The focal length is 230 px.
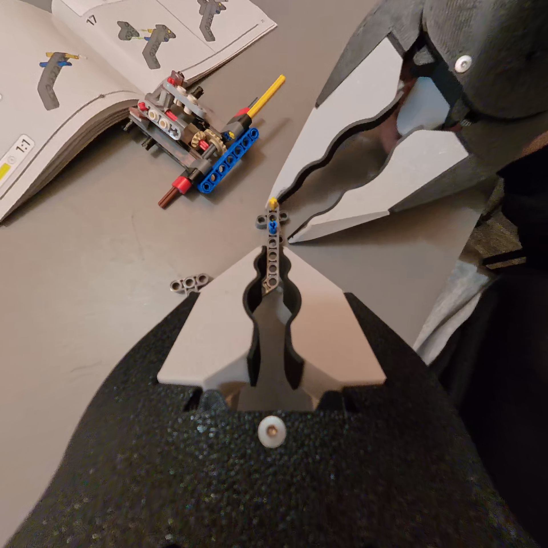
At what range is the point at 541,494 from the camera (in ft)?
0.39

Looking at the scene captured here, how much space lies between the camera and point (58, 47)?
144 mm

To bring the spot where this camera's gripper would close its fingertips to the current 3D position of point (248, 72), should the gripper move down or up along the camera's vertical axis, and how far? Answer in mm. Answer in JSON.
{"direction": "up", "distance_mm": 151}

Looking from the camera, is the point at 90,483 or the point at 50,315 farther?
the point at 50,315

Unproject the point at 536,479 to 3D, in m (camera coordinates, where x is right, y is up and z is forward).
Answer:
(0.141, -0.110, 0.123)

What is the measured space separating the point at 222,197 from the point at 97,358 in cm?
12.6

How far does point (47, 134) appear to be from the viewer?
5.24 inches

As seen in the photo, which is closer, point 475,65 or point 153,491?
point 153,491

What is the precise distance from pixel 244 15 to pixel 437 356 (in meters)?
0.35

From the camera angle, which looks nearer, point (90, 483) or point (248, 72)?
point (90, 483)

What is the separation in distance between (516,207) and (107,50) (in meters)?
0.35

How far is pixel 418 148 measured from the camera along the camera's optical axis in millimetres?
114

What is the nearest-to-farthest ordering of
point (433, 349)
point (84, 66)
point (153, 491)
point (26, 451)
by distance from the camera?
point (153, 491)
point (26, 451)
point (84, 66)
point (433, 349)

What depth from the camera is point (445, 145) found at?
111mm

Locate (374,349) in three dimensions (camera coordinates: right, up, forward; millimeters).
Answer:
(32, -24, 73)

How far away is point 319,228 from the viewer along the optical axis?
14.6 centimetres

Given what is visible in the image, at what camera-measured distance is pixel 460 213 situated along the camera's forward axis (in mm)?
198

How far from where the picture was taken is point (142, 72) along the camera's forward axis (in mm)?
164

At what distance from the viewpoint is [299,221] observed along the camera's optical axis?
0.559 feet

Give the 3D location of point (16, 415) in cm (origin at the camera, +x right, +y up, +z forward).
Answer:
(-13.4, -7.4, 12.0)

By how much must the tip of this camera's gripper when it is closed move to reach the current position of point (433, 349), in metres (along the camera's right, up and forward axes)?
(0.150, -0.086, 0.063)

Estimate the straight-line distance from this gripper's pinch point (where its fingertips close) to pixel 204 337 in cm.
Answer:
8.7

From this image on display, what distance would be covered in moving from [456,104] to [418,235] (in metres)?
0.10

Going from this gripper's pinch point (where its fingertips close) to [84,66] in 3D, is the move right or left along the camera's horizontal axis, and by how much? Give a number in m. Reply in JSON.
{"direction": "left", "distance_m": 0.120}

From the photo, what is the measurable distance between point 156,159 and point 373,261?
173 millimetres

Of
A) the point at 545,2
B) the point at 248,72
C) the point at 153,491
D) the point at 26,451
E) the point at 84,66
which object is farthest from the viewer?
the point at 248,72

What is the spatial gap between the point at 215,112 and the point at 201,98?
0.051 ft
